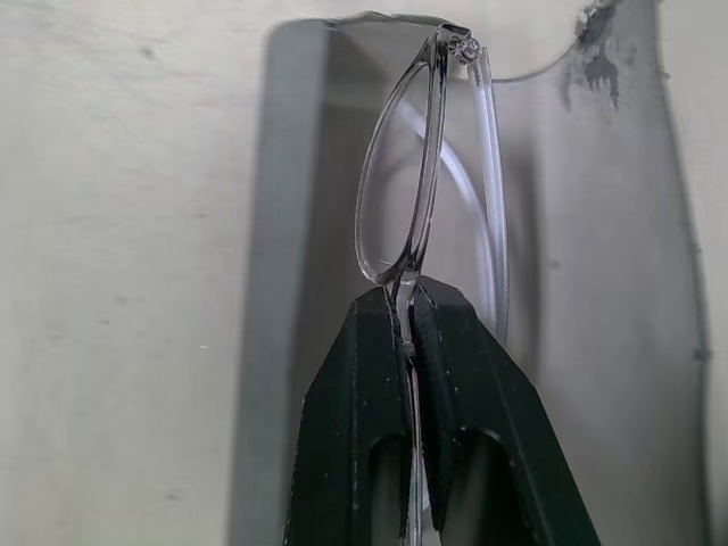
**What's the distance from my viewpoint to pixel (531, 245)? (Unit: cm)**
11.6 centimeters

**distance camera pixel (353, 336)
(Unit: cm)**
7.5 centimeters

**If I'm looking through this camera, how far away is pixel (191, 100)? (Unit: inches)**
5.2 inches

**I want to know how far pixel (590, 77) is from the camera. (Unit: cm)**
12.2 centimeters

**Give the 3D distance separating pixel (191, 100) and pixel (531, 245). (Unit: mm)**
106 millimeters

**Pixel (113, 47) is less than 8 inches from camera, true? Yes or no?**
yes

